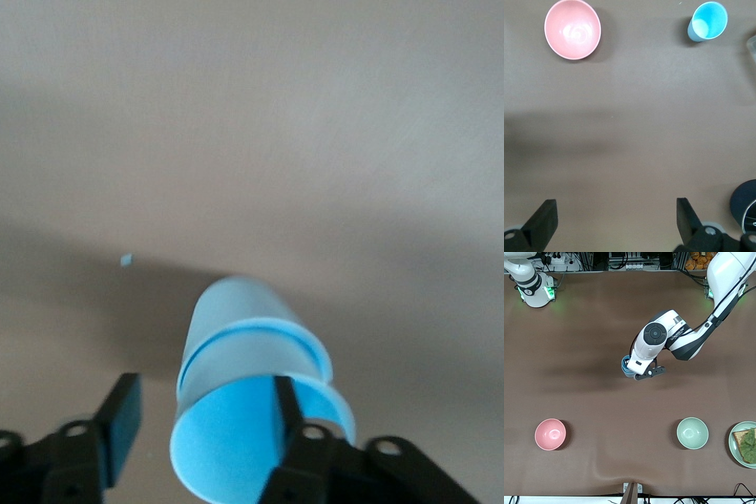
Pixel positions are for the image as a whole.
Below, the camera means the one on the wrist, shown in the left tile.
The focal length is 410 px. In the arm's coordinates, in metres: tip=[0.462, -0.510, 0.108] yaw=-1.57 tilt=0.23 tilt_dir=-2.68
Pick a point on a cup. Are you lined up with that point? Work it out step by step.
Cup: pixel (237, 316)
Going straight down, the gripper lands at: (199, 322)
Error right in the picture ≈ 0.018 m
Error up in the picture ≈ 0.021 m
Picture right, in the arm's axes = (cos(yaw), sin(yaw)) = (cos(-1.57), sin(-1.57)) = (0.001, -1.000)
Picture up, in the arm's axes = (-sin(yaw), cos(yaw)) = (1.000, 0.001)
Move = error right * picture right + error up * picture up = 0.018 * (0.001, -1.000) + 0.021 * (1.000, 0.001) = (0.021, -0.018) m
New position = tip + move = (0.462, -0.510) + (0.021, -0.018) = (0.483, -0.528) m
Distance to move = sqrt(0.021^2 + (-0.018)^2) = 0.028 m
Lined up (within 0.02 m)? 0.028 >= 0.02, so no
